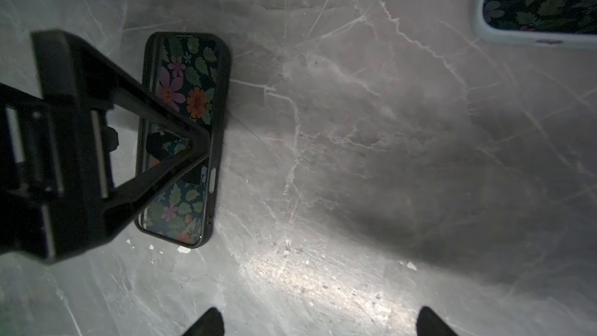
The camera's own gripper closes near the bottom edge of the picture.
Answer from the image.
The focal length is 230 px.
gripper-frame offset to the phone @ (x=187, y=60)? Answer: Left 3.7 inches, then up 3.5 inches, then forward 5.3 inches.
